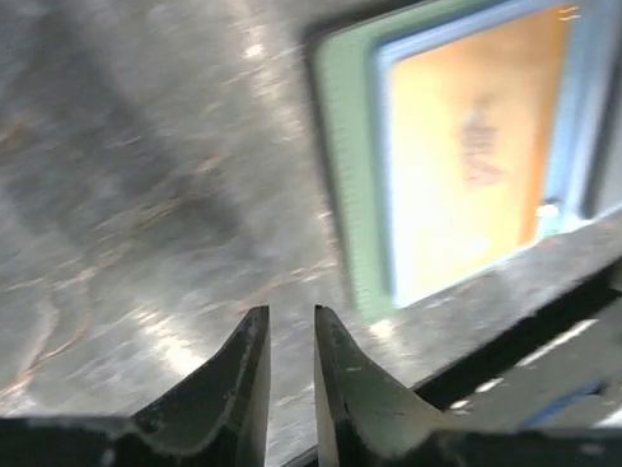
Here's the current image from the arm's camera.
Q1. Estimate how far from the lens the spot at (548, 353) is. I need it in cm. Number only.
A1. 27.1

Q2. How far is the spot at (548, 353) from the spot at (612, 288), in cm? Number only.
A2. 4.4

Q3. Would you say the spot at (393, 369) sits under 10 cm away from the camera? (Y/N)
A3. N

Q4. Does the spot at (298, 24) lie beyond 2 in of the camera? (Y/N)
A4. Y

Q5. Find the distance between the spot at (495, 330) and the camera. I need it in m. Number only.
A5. 0.241

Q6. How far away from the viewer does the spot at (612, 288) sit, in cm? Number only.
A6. 26.9

